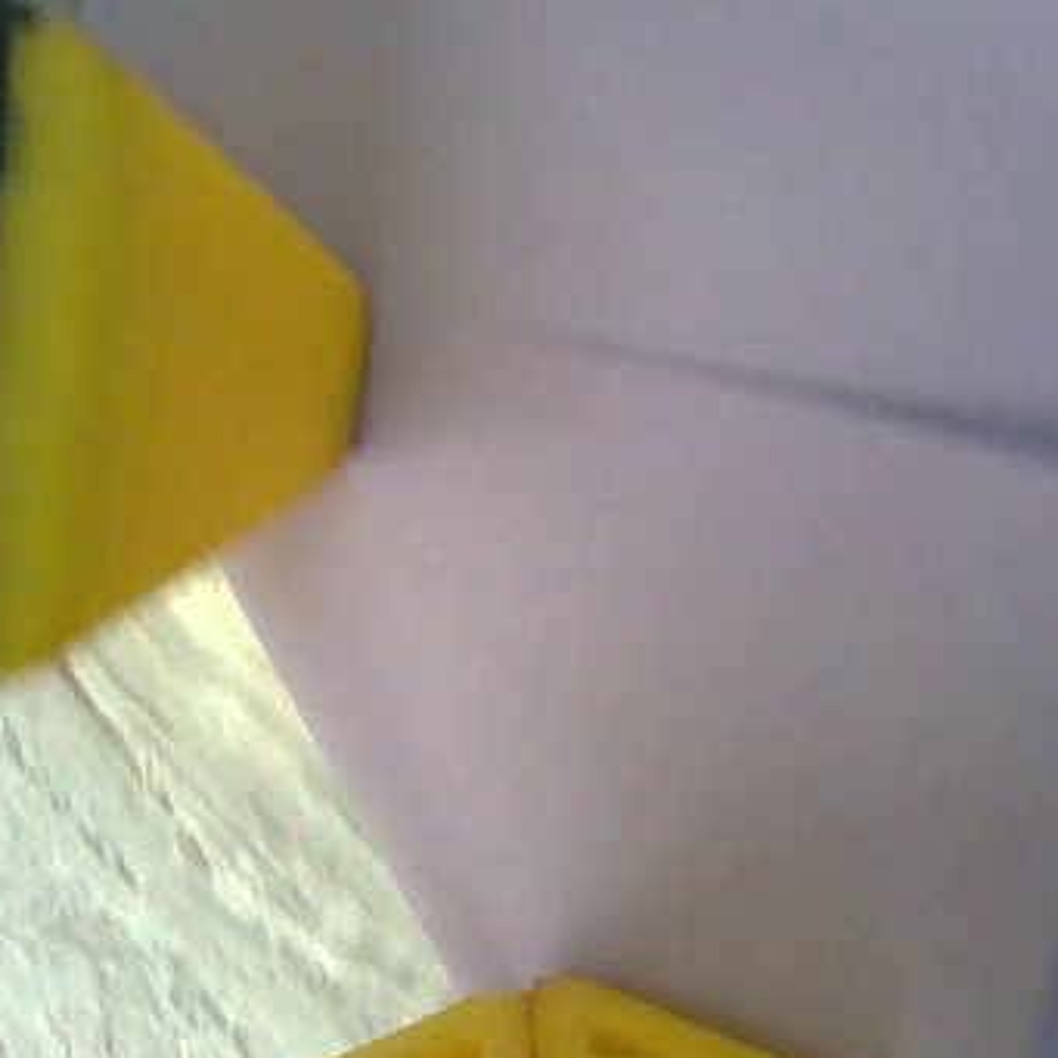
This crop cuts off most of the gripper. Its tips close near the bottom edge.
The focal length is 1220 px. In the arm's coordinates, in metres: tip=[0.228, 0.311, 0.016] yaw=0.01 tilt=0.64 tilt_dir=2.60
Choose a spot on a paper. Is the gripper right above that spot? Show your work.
Paper: at (1006, 150)
Going straight down, the gripper lands at: (556, 1038)
Gap right in the image ~ 0.032 m
Gap up in the image ~ 0.063 m
Image right, in the arm's axes = (cos(yaw), sin(yaw)) = (cos(0.01), sin(0.01)) = (1.000, 0.010)
Image up, in the arm's axes = (-sin(yaw), cos(yaw)) = (-0.010, 1.000)
Move = gap right * image right + gap up * image up = 0.032 * (1.000, 0.010) + 0.063 * (-0.010, 1.000) = (0.031, 0.063) m
New position = tip + move = (0.228, 0.311) + (0.031, 0.063) = (0.259, 0.374) m
Length of the move = sqrt(0.031**2 + 0.063**2) = 0.070 m
Lined up (within 0.02 m)? 0.070 >= 0.02, so no
